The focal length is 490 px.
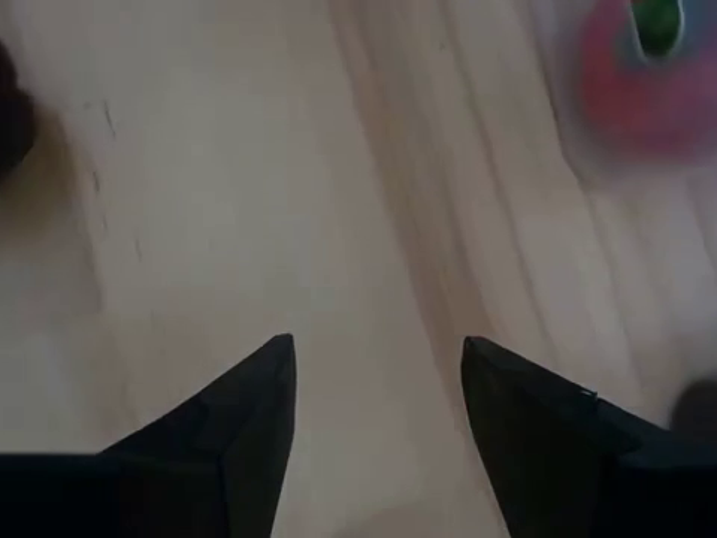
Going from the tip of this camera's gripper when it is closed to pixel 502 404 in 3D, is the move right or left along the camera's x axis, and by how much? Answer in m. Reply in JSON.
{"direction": "right", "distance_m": 0.019}

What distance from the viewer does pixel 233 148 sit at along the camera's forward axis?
0.18 metres

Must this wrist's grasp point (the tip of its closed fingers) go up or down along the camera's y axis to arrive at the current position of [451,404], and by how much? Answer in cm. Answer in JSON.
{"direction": "down", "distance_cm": 3.5}

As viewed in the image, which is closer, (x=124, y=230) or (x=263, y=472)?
(x=263, y=472)

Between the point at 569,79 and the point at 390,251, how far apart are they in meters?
0.11

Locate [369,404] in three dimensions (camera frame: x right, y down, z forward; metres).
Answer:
(0.004, 0.052, 0.187)

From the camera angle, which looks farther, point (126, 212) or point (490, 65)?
point (490, 65)

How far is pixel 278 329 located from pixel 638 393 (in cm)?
16.0

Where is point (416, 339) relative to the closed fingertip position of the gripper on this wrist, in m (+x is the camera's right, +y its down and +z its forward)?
(0.016, 0.009, 0.084)

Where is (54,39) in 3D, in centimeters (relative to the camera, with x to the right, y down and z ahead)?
(-11.0, -8.3, 17.0)

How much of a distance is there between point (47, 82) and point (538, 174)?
0.641 ft

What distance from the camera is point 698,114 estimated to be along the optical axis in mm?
163

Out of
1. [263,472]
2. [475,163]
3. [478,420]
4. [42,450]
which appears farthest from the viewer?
[475,163]

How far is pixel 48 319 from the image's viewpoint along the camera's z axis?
163mm

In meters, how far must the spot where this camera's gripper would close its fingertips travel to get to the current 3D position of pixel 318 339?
0.08

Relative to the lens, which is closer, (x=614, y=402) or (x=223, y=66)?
(x=223, y=66)

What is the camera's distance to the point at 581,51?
0.20m

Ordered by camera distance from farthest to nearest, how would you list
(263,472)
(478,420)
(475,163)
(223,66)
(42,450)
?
(475,163), (223,66), (42,450), (478,420), (263,472)

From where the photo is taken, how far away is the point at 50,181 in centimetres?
16.6

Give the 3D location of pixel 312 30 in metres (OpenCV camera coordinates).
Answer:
(-0.018, -0.095, 0.193)

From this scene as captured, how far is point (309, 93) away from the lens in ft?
0.63

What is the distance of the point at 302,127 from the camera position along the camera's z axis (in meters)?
0.19

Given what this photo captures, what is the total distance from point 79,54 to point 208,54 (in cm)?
4.5

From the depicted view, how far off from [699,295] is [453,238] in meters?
0.12

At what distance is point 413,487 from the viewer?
189mm

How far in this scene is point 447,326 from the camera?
197 millimetres
